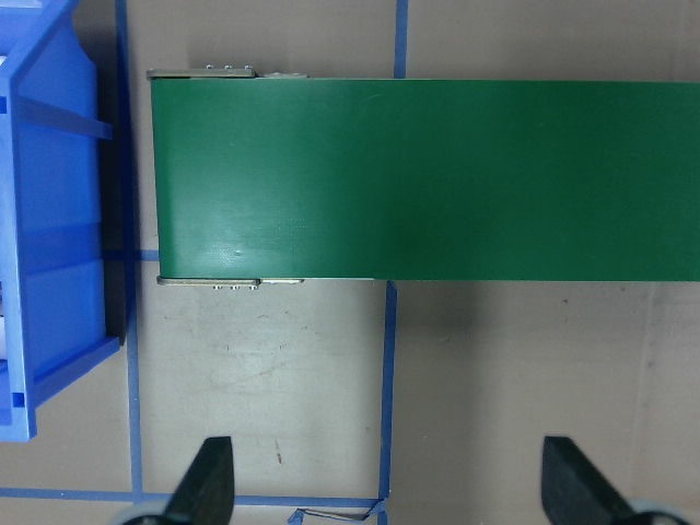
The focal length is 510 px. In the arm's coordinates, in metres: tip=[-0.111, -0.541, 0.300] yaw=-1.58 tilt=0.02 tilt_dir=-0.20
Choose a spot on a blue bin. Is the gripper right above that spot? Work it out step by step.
Blue bin: pixel (51, 323)
Where the gripper would land: (367, 297)
Offset right in the image: about -0.236 m
Offset up in the image: about 0.000 m
Image right, in the arm's axes = (cos(yaw), sin(yaw)) = (cos(-1.58), sin(-1.58)) = (-0.009, -1.000)
Image up, in the arm's axes = (-sin(yaw), cos(yaw)) = (1.000, -0.009)
Move = offset right * image right + offset up * image up = -0.236 * (-0.009, -1.000) + 0.000 * (1.000, -0.009) = (0.002, 0.236) m
Goal = tip + move = (-0.111, -0.541) + (0.002, 0.236) = (-0.109, -0.305) m
Length of the move = sqrt(0.002^2 + 0.236^2) = 0.236 m
Lined up (within 0.02 m)? 0.236 >= 0.02, so no
